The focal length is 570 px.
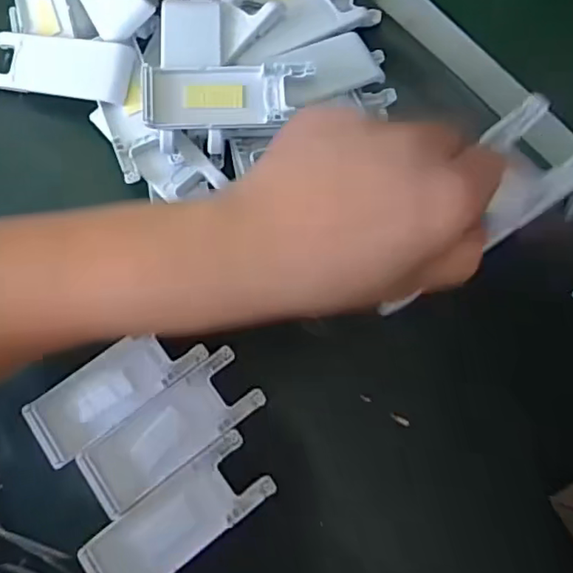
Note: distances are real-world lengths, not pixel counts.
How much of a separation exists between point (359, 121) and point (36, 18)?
0.28m

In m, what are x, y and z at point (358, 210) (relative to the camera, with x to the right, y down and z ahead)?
(0.023, -0.027, 0.200)

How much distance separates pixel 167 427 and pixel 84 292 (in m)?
0.15

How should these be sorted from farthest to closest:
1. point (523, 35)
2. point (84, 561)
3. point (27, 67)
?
point (523, 35)
point (27, 67)
point (84, 561)

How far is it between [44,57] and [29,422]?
23.0cm

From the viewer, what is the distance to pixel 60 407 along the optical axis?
326 mm

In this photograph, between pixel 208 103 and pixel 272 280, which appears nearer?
pixel 272 280

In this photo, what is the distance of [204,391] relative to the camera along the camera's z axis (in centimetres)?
34.2

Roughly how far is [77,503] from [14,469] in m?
0.04

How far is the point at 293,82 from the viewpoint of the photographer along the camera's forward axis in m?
0.34

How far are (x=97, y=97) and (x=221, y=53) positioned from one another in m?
0.09

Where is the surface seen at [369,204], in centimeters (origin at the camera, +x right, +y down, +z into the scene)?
(2.6, -2.9, 19.8)

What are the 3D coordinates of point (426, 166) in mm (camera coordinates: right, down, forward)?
(45, -41, 198)

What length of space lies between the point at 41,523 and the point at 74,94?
0.837 ft

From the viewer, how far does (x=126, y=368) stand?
1.119 ft

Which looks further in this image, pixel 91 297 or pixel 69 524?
pixel 69 524

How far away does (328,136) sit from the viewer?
0.686 ft

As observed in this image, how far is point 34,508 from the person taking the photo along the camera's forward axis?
1.043 feet

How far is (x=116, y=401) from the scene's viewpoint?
0.34m

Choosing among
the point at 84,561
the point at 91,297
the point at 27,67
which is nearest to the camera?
the point at 91,297

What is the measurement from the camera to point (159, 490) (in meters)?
0.33

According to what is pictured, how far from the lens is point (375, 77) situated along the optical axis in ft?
1.21
